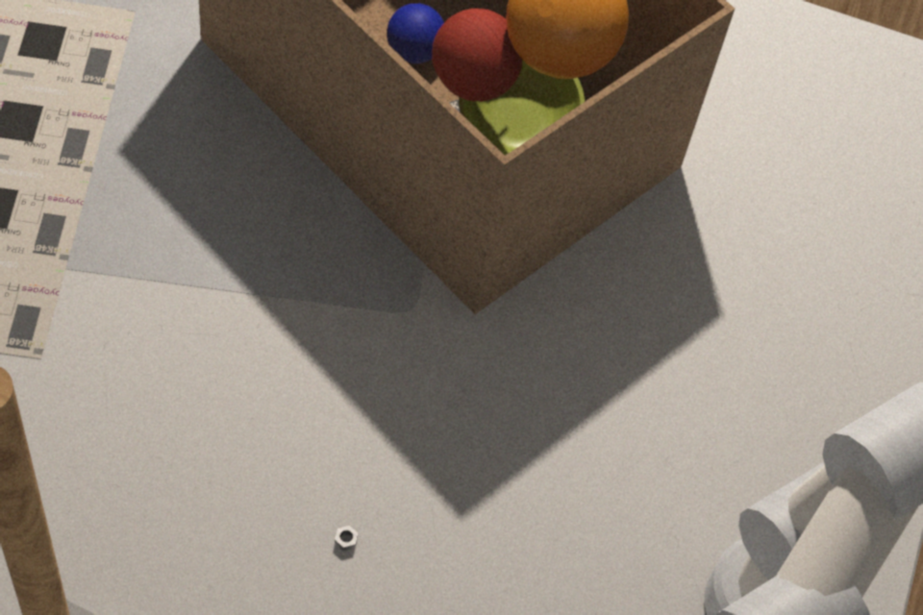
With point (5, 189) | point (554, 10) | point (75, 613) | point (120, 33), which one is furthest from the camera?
point (120, 33)

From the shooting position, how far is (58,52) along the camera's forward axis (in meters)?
1.264

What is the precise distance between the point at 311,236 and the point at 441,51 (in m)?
0.157

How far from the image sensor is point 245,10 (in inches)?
47.10

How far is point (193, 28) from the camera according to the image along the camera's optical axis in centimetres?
128.8

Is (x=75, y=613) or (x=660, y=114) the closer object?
(x=75, y=613)

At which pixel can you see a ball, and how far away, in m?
(413, 32), 1.252 m

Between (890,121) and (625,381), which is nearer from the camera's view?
(625,381)

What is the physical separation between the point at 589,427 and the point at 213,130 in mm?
341

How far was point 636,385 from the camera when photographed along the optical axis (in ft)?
3.822

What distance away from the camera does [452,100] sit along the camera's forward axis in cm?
127.2

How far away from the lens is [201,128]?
4.072ft

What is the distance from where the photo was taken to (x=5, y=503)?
75.3 centimetres

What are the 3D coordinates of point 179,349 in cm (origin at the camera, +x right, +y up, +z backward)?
(-18.3, -2.7, -114.7)

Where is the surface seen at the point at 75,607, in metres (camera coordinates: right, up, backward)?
(-0.226, -0.176, -1.032)

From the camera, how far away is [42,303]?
1.154 metres

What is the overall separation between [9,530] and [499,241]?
16.98 inches

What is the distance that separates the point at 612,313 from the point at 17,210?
1.337 ft
